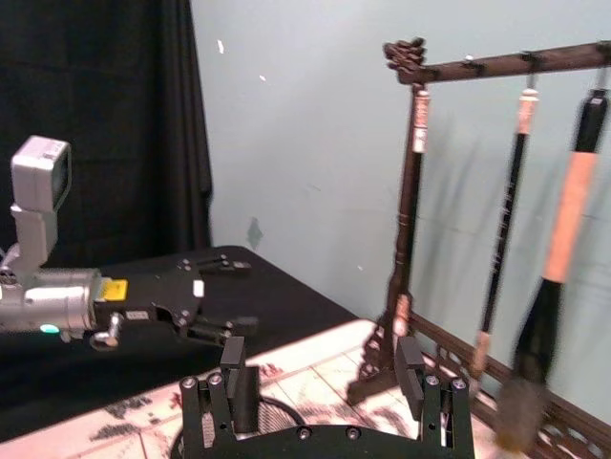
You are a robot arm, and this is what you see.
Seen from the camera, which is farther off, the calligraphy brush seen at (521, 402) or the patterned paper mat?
the patterned paper mat
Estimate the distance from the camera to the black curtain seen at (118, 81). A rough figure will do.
86 centimetres
